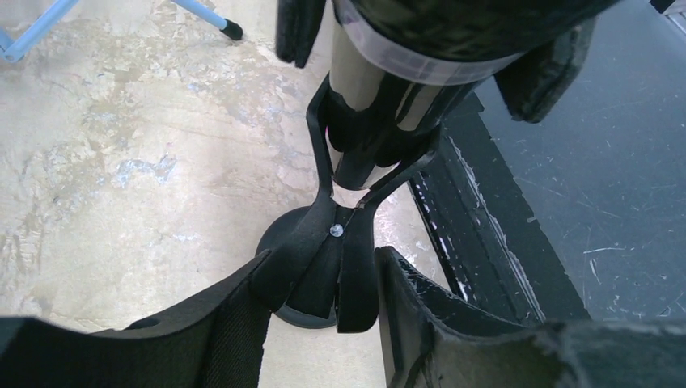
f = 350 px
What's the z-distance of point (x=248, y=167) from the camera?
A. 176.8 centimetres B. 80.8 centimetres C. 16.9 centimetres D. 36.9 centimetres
D.
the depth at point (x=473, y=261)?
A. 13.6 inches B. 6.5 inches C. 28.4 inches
A.
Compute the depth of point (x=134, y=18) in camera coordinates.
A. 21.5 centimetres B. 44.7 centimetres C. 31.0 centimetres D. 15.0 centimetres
B.
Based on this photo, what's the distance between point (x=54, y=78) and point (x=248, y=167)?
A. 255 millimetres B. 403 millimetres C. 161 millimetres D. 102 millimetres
A.
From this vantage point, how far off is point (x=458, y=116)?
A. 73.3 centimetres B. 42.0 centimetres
B.
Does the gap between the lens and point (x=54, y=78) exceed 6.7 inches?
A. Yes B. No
A.
